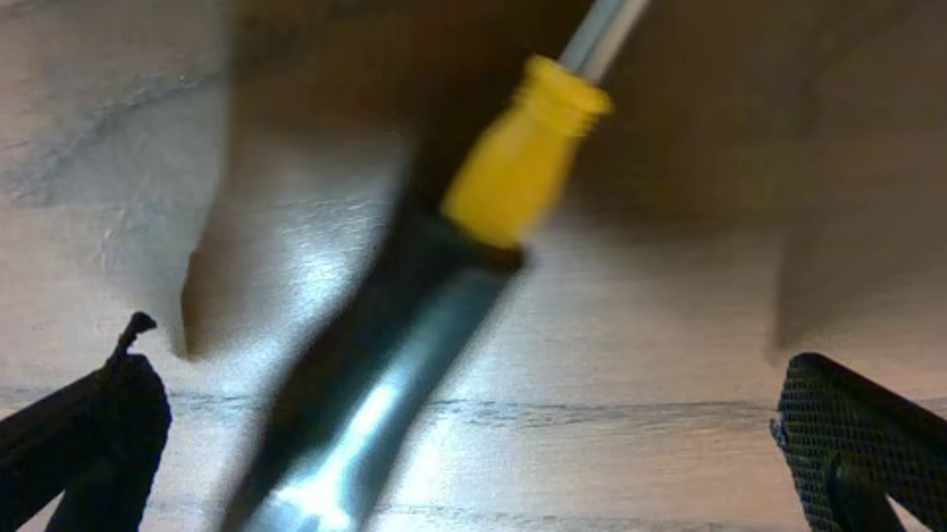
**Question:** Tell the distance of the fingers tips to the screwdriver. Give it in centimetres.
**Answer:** 1.6 centimetres

